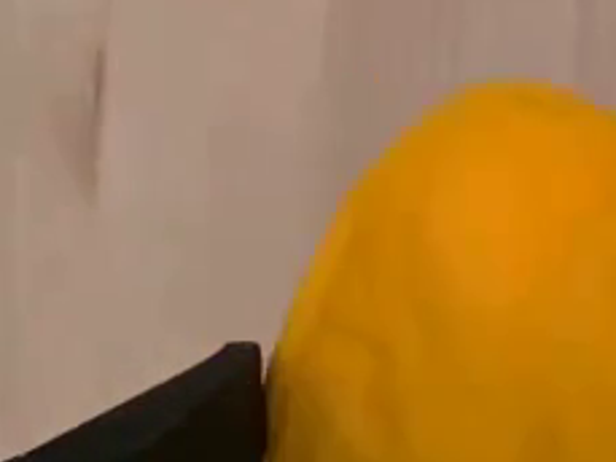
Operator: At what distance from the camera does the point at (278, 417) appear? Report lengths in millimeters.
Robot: 107 millimeters
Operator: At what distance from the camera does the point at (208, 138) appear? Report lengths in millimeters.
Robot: 174 millimeters
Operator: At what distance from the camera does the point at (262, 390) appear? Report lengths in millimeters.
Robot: 107 millimeters
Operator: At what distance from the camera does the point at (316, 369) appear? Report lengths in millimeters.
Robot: 104 millimeters
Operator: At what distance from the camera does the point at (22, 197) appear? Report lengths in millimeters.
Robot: 188 millimeters
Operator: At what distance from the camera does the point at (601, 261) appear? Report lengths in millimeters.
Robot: 94 millimeters
